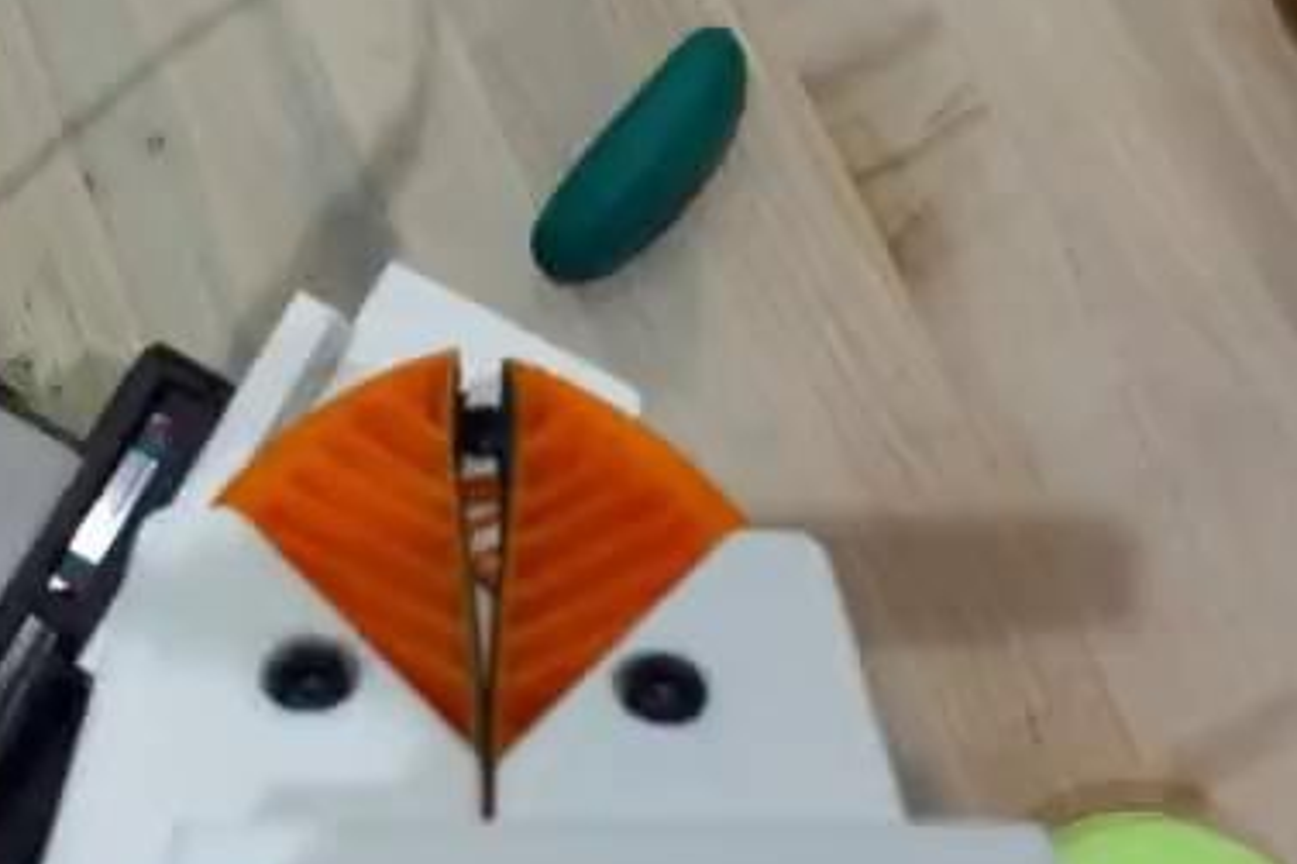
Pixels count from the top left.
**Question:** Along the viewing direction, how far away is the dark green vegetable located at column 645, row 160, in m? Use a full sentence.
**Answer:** The dark green vegetable located at column 645, row 160 appears at a camera distance of 0.367 metres.

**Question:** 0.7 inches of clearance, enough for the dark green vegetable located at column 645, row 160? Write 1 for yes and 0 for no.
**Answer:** 0

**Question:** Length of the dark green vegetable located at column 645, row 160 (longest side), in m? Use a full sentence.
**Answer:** The real-world length of the dark green vegetable located at column 645, row 160 comes to approximately 0.091 metres.

